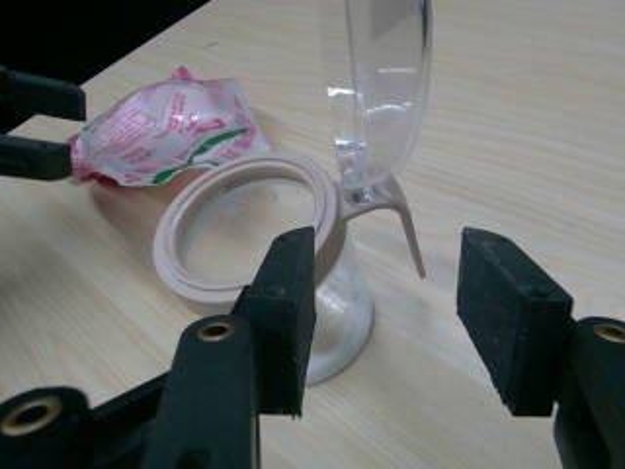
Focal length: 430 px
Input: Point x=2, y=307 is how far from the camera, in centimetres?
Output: Approx. 32.2 centimetres.
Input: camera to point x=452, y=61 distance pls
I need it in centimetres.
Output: Approx. 36.7 centimetres.
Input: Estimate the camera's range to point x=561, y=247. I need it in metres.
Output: Approx. 0.228 metres.
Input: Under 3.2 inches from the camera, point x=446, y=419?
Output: No.
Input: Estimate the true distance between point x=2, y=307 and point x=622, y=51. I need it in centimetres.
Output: Approx. 50.8 centimetres.
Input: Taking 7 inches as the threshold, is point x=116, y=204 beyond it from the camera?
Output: Yes.
